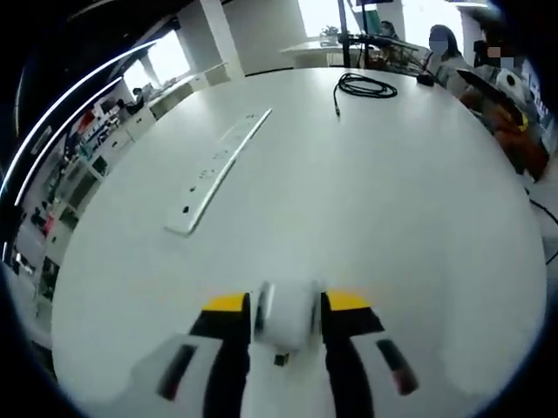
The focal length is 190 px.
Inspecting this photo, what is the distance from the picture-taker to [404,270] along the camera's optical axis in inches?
4.94

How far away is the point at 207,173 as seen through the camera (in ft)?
0.84

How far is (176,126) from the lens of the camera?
17.93 inches

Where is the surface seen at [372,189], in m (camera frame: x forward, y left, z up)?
(0.181, -0.097, 0.020)

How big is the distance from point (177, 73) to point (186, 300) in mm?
5791

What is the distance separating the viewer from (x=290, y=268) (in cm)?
15.1

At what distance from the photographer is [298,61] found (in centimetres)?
164.1

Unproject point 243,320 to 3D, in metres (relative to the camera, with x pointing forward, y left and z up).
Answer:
(0.078, 0.020, -0.056)

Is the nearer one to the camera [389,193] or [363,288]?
[363,288]

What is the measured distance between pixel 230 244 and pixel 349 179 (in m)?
0.14

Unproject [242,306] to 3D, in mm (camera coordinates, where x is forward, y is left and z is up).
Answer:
(87, 22, -53)

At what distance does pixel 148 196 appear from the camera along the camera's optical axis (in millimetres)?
265

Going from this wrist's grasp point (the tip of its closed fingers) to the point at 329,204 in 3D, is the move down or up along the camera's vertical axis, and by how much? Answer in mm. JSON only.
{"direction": "up", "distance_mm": 55}

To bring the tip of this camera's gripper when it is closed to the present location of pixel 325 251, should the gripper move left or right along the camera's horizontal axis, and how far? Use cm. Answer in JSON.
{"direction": "right", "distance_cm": 4.0}

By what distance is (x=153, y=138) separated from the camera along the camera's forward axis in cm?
47.1

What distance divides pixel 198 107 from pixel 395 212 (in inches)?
25.59

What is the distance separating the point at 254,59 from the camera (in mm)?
3530

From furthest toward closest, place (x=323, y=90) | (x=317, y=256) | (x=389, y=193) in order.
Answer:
(x=323, y=90) > (x=389, y=193) > (x=317, y=256)

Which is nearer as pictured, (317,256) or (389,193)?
(317,256)

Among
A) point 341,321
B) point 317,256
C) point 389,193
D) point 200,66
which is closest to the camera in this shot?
point 341,321

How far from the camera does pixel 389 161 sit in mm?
200

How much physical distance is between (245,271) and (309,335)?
0.262 ft

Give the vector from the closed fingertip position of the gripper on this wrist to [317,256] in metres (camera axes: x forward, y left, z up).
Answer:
(0.028, -0.033, 0.009)

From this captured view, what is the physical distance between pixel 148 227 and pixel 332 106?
387 mm

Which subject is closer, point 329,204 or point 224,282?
point 224,282

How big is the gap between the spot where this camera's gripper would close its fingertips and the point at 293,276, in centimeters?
2.5

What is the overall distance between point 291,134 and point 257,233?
17.3 centimetres
